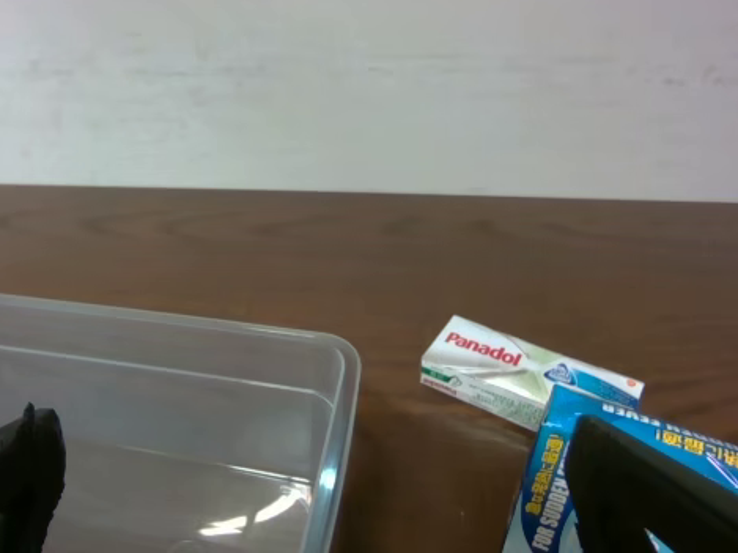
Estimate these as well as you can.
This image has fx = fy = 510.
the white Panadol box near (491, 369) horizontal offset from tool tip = 109 millimetres to the right.
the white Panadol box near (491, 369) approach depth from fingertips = 189 millimetres.
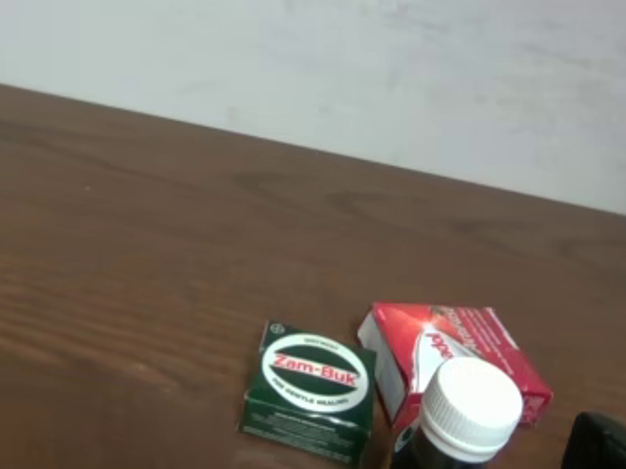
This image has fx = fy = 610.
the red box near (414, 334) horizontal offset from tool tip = 84 millimetres to the right.
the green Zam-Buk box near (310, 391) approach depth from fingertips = 162 millimetres.
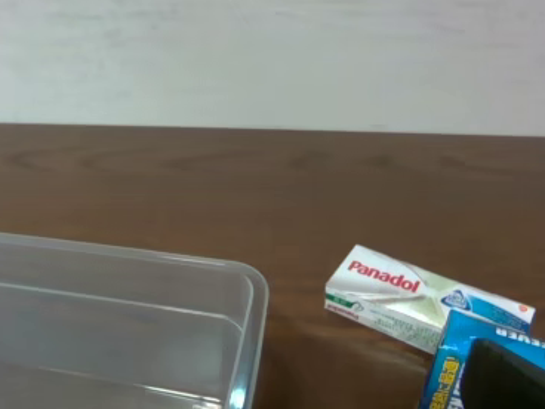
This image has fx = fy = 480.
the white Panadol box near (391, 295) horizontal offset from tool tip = 109 millimetres to the right.
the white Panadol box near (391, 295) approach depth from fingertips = 189 millimetres.
